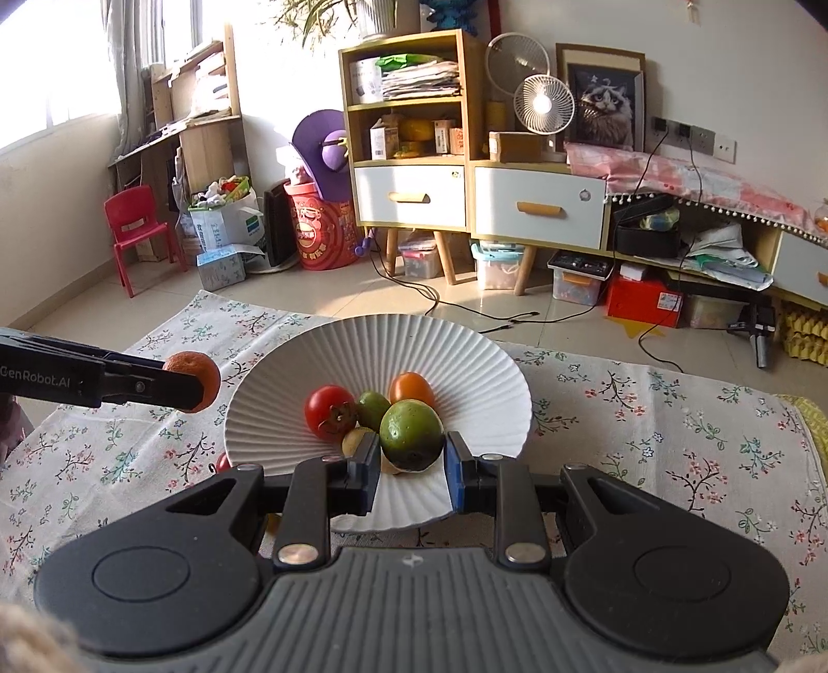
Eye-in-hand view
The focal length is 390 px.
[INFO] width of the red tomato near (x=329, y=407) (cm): 4
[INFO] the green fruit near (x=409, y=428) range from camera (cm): 14
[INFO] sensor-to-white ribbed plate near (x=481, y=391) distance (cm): 27
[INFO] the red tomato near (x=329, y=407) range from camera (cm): 24
